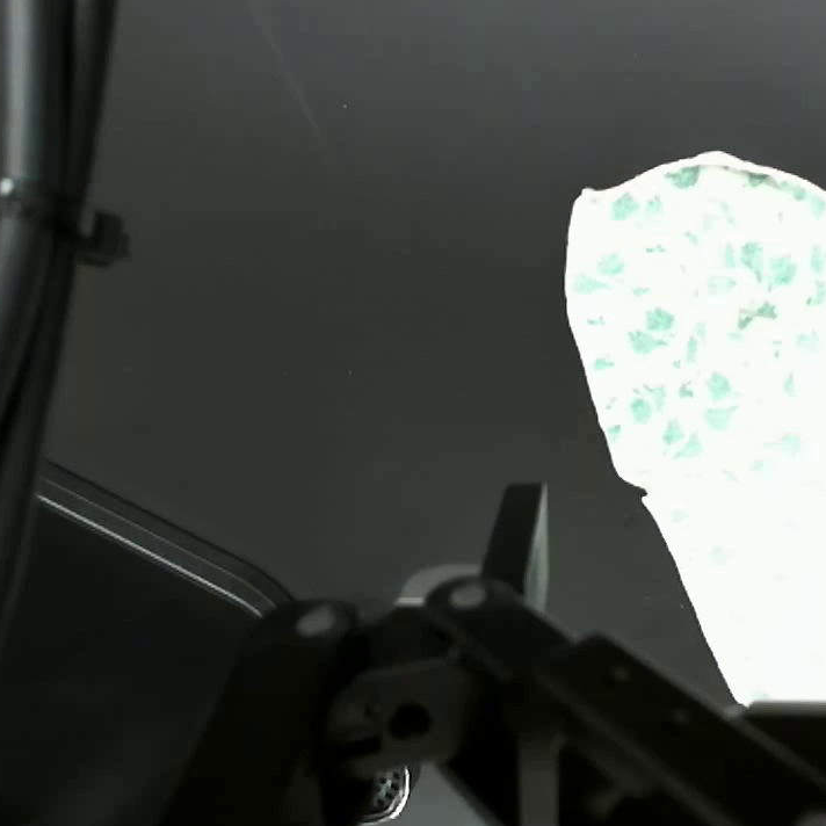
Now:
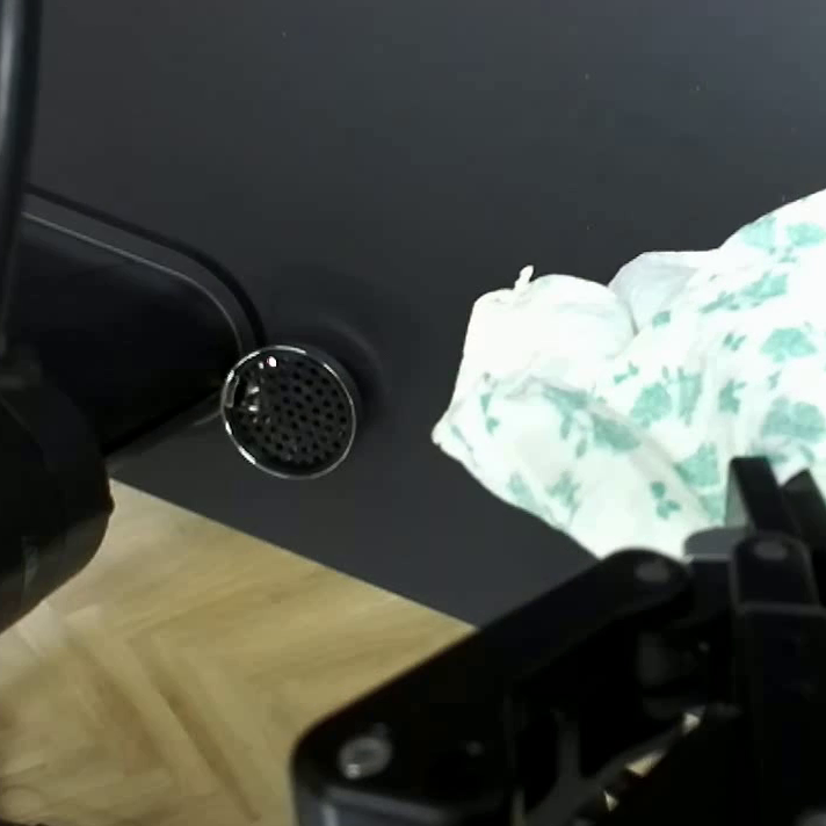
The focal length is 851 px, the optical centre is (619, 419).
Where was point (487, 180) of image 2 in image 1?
[571, 544]
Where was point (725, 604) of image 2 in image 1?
on the gripper
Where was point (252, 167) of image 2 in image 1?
[318, 499]
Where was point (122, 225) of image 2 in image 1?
[187, 536]
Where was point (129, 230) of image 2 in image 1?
[194, 541]
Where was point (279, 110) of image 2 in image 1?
[346, 449]
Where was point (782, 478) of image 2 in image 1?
moved
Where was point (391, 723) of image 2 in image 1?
on the gripper
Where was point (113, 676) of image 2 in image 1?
hidden
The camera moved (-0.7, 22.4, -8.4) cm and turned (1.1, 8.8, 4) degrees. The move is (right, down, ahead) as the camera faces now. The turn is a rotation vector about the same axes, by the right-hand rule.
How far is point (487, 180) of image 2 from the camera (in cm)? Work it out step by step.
In image 1: (571, 544)
Lens distortion: small
Corrected for the turn = (571, 544) rotated by (-1.1, -8.8, -4) degrees = (447, 571)
Shift in y = 571 - 180 = 391 px
Pixels from centre = 571 - 419 = 152 px
Depth = (focal length * move down - pixels from centre * move ahead) / shift = (851 * 22.4 - 152 * (-8.4)) / 391 = (19062.4 - (-1276.8)) / 391 = 20339.2 / 391 = 52.0 cm
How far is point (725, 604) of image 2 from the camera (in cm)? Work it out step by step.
In image 1: it moves with the camera, so can't triangulate
Depth by eye ≈ 12.3 cm
